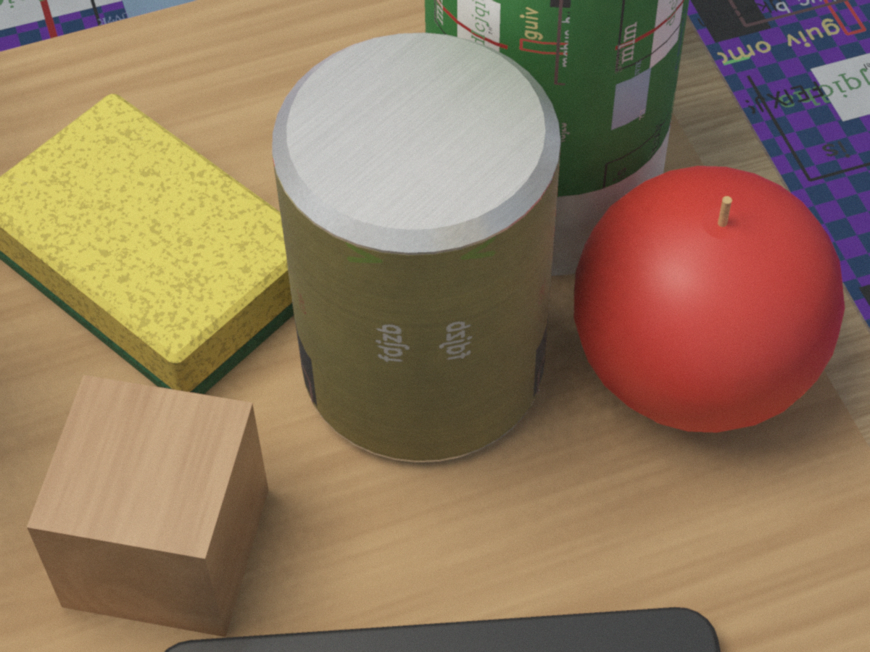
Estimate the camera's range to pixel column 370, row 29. I'd say 615 mm.
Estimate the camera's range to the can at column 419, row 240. I'd say 425 mm.
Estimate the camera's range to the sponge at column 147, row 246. I'd say 527 mm.
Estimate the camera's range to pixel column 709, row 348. I'd say 468 mm.
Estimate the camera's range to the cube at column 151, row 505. I'd say 453 mm.
